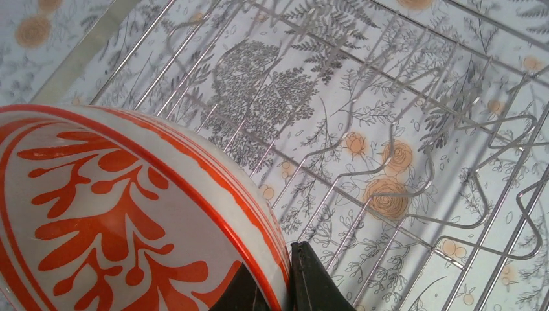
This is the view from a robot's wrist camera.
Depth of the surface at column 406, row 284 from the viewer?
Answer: About 23.4 centimeters
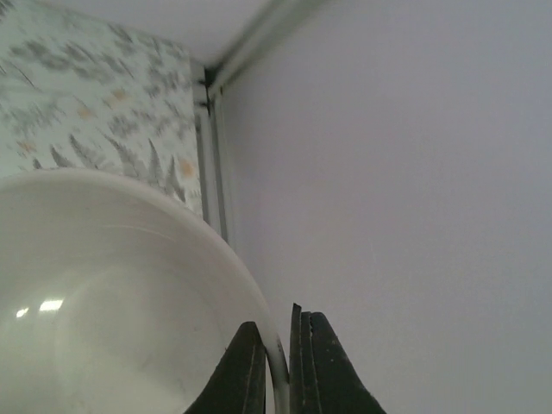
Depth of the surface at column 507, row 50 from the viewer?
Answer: About 20.5 centimeters
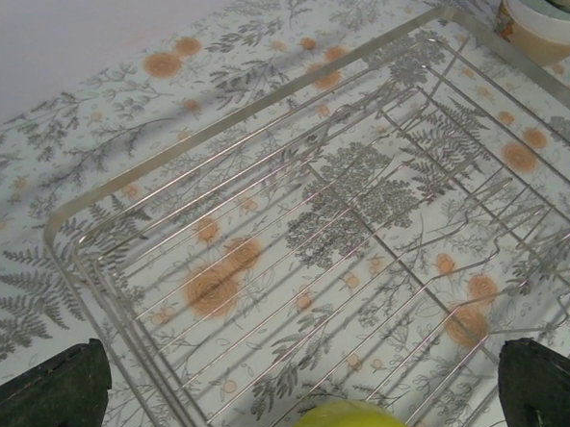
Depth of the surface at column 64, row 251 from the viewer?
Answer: About 35.0 centimeters
